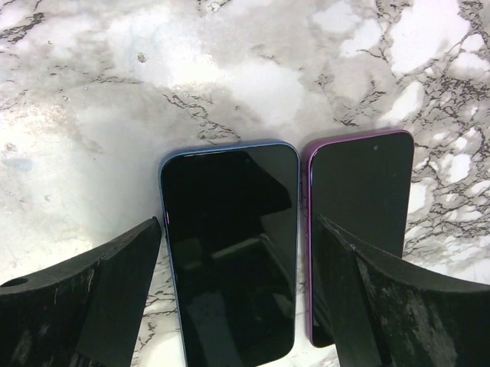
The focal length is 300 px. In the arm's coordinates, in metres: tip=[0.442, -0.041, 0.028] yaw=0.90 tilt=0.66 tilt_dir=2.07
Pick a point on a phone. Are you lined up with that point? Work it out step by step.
Phone: pixel (230, 196)
Where the gripper would land, going straight down: (230, 218)
Offset right in the picture ≈ 0.001 m
Offset up in the picture ≈ 0.012 m
Picture right, in the arm's axes = (cos(yaw), sin(yaw)) = (cos(0.90), sin(0.90)) = (0.622, 0.783)
Picture up, in the arm's axes = (-sin(yaw), cos(yaw)) = (-0.783, 0.622)
Move = offset right × picture right + offset up × picture up = 0.001 × (0.622, 0.783) + 0.012 × (-0.783, 0.622) = (-0.009, 0.008) m
Target = tip + move = (0.442, -0.041) + (-0.009, 0.008) = (0.433, -0.033) m
Length of the move = √((-0.009)² + 0.008²) = 0.012 m
Lined up (within 0.02 m)? 0.012 < 0.02, so yes
